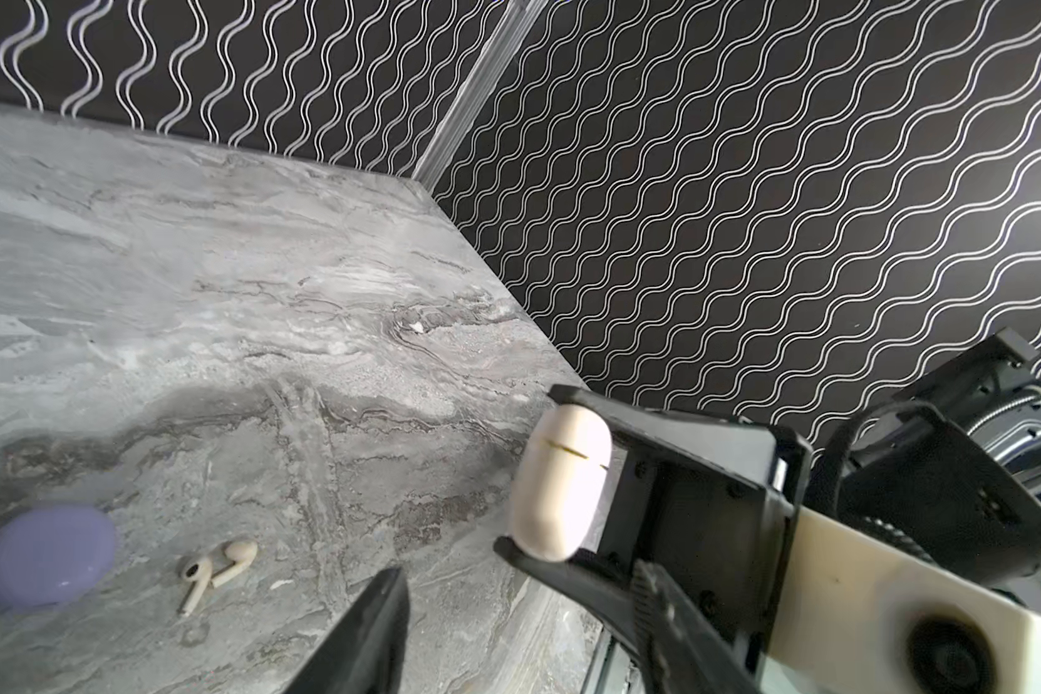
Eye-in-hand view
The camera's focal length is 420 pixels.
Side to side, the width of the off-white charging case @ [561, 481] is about 25 mm.
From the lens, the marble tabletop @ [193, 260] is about 407 mm away.
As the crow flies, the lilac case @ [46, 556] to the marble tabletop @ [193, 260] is 271 mm.
